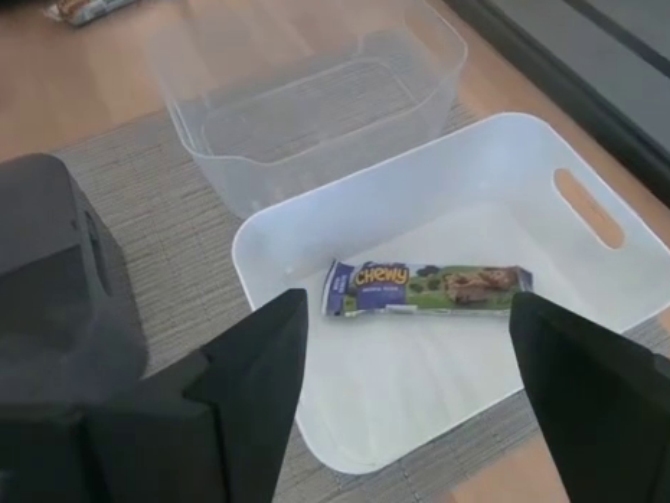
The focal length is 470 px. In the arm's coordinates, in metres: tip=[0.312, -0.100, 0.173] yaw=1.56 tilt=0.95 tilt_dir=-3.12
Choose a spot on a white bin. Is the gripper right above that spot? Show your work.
White bin: at (460, 202)
Going straight down, the gripper lands at: (397, 456)
Gap right in the picture ≈ 0.049 m
Gap up in the picture ≈ 0.166 m
Picture right, in the arm's axes = (cos(yaw), sin(yaw)) = (cos(1.56), sin(1.56)) = (0.011, 1.000)
Picture up, in the arm's axes = (-sin(yaw), cos(yaw)) = (-1.000, 0.011)
Move = gap right · picture right + gap up · picture up = 0.049 · (0.011, 1.000) + 0.166 · (-1.000, 0.011) = (-0.165, 0.051) m
New position = tip + move = (0.312, -0.100) + (-0.165, 0.051) = (0.147, -0.049) m
Distance to move = √((-0.165)² + 0.051²) = 0.173 m
Lined up (within 0.02 m)? 0.173 ≥ 0.02, so no
